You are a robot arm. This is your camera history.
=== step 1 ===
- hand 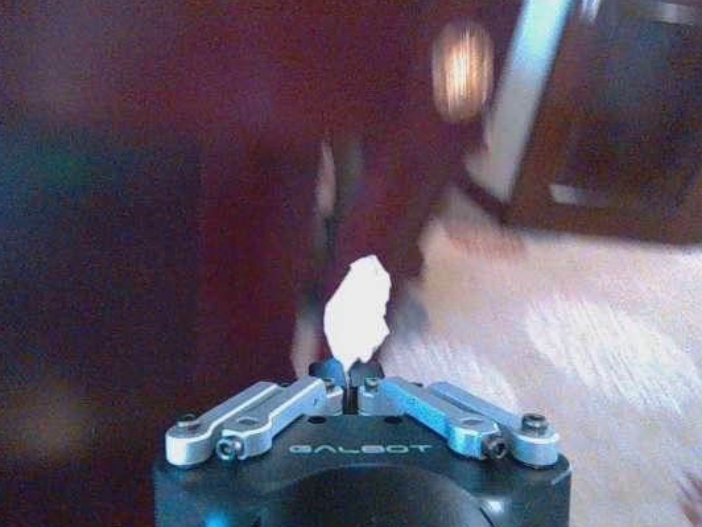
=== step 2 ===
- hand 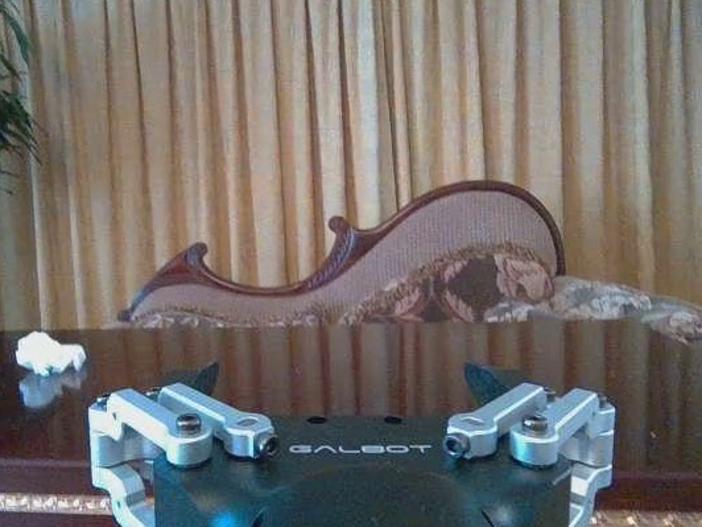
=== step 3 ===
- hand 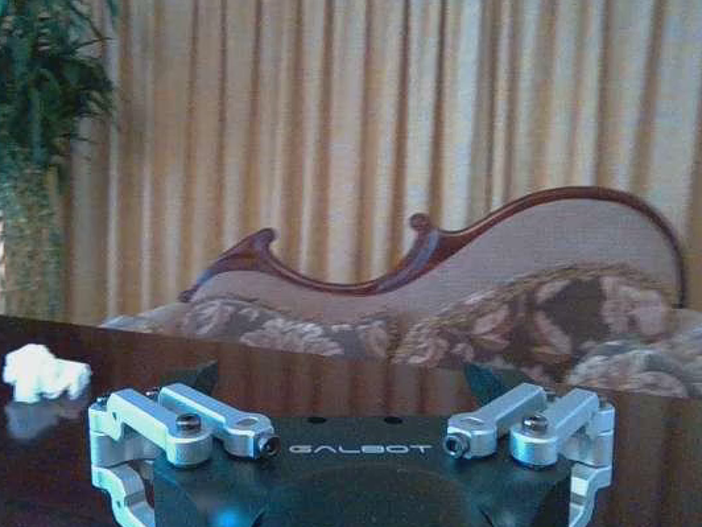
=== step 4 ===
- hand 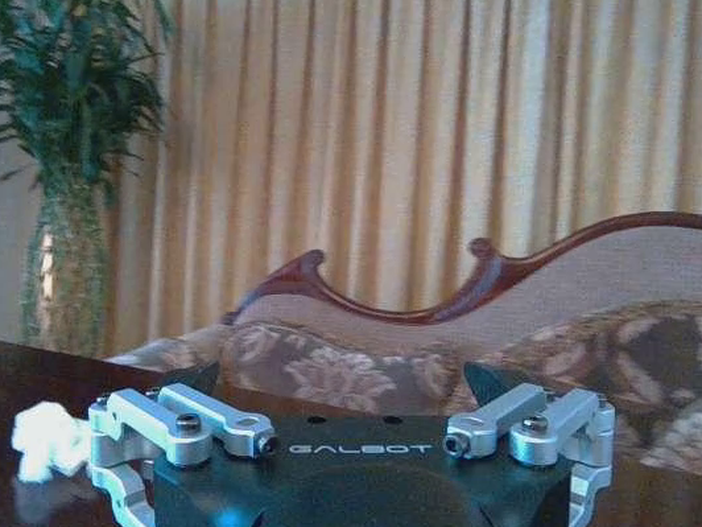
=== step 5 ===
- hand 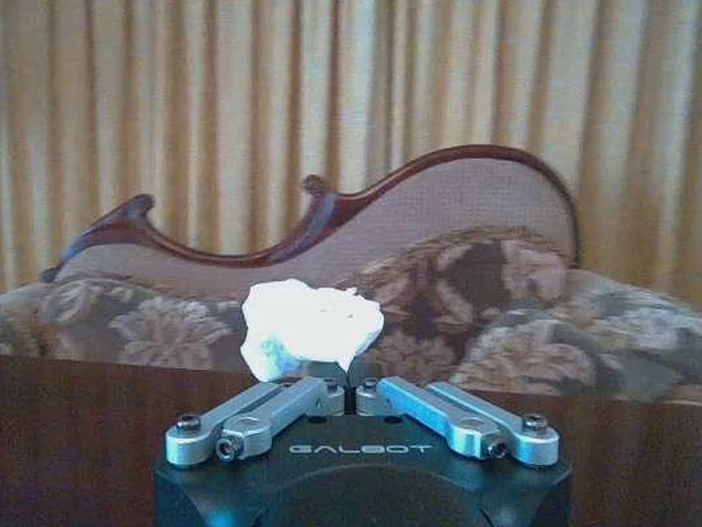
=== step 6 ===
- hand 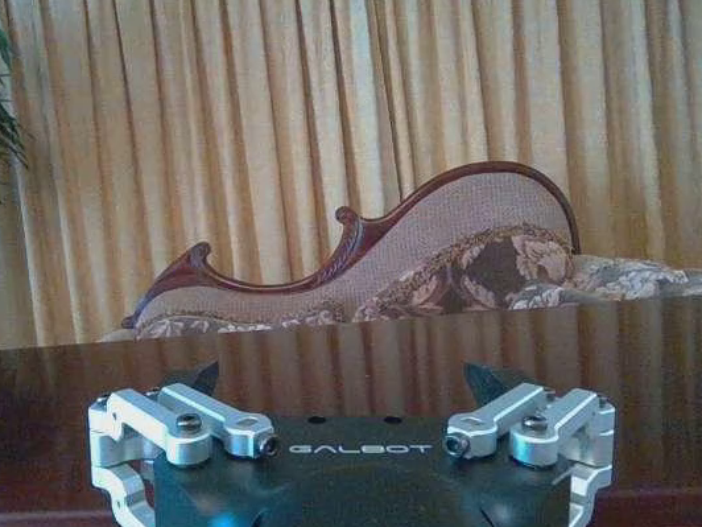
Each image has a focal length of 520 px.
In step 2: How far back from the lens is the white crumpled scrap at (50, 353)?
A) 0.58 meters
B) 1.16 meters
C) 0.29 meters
A)
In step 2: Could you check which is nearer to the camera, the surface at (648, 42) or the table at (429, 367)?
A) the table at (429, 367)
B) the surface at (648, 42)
A)
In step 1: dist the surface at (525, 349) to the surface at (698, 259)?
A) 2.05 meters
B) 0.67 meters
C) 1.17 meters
C)
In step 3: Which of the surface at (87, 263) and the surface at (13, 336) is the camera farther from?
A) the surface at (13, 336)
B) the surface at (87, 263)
B)
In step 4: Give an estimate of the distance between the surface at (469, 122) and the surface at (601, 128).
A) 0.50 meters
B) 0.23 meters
A)
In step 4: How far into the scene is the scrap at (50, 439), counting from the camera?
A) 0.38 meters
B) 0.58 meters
A)
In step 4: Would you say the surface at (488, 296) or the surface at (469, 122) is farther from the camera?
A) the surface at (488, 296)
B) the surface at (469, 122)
B)
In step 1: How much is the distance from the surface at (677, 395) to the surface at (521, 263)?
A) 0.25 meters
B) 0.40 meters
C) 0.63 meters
C)
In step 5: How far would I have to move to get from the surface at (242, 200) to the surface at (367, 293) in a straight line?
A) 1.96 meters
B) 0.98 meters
B)
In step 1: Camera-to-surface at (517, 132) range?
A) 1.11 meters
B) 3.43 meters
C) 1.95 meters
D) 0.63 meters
C)
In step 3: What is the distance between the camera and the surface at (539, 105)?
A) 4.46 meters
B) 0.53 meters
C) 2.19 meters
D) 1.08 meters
C)
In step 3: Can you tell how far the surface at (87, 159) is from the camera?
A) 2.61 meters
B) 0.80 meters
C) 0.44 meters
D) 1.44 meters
A)
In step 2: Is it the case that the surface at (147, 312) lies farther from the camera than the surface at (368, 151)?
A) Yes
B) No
B)
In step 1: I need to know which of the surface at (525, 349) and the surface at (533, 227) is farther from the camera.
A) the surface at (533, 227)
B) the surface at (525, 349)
A)
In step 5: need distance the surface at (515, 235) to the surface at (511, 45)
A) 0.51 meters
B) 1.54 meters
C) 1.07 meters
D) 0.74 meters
C)
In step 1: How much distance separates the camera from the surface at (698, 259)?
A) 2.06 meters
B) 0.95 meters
A)
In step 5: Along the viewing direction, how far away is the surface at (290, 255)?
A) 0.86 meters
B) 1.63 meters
B)
